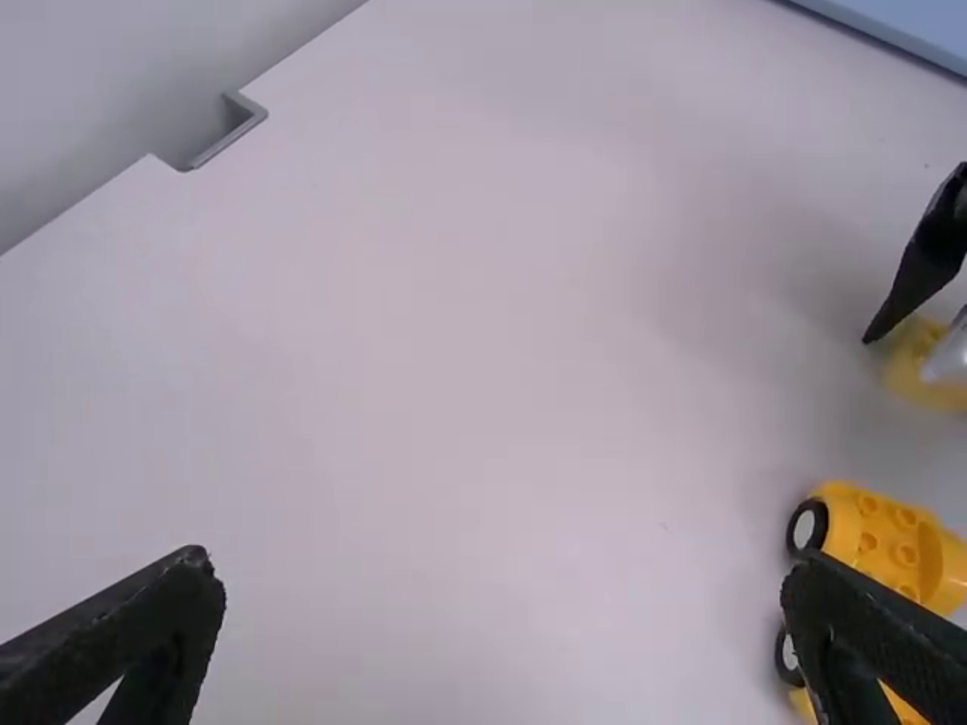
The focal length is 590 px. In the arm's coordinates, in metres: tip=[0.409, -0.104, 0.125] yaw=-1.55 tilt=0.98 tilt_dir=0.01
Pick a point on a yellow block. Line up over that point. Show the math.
Yellow block: pixel (914, 369)
Going straight down, the gripper lands at: (496, 655)
Error right in the image ≈ 0.217 m
Error up in the image ≈ 0.132 m
Image right, in the arm's axes = (cos(yaw), sin(yaw)) = (cos(-1.55), sin(-1.55)) = (0.021, -1.000)
Image up, in the arm's axes = (-sin(yaw), cos(yaw)) = (1.000, 0.021)
Move = error right × image right + error up × image up = 0.217 × (0.021, -1.000) + 0.132 × (1.000, 0.021) = (0.137, -0.214) m
Target = tip + move = (0.409, -0.104) + (0.137, -0.214) = (0.546, -0.318) m
Distance to move = √(0.137² + (-0.214)²) = 0.254 m
Lined up before moving (within 0.02 m)? 0.254 ≥ 0.02, so no
